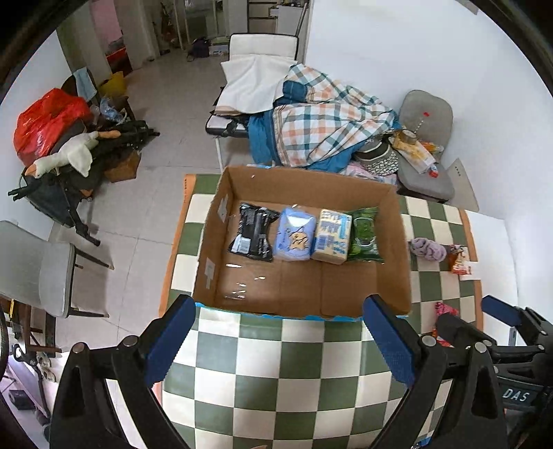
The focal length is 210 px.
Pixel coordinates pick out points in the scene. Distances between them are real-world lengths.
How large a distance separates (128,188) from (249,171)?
1451mm

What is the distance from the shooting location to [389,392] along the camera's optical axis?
306 millimetres

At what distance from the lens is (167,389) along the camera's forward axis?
293 millimetres

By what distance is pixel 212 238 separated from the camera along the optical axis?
346mm

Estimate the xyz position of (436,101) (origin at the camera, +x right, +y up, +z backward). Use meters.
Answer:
(0.879, 0.744, -0.744)

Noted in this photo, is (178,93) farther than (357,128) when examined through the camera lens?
Yes

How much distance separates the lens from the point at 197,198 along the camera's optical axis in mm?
461

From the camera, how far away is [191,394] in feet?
0.971

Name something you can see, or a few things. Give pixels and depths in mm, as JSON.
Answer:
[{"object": "pale blue pillow-like pack", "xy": [296, 232], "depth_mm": 403}, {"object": "crinkled green foil pouch", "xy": [365, 234], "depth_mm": 379}, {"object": "cream block", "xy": [332, 234], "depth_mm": 378}, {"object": "glossy black wrapper", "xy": [252, 231], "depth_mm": 397}, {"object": "green-and-cream checkered cloth", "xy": [276, 362], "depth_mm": 335}]

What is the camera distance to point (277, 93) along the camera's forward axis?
0.839 meters

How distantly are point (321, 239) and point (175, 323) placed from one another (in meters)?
0.321

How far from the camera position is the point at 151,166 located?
4.504 ft

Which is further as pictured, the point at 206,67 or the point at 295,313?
the point at 206,67

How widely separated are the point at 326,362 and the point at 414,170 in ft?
3.407

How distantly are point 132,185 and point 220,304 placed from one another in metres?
1.461

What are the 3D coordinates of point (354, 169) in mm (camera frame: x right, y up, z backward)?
(384, 332, -982)

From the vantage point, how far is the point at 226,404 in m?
0.294
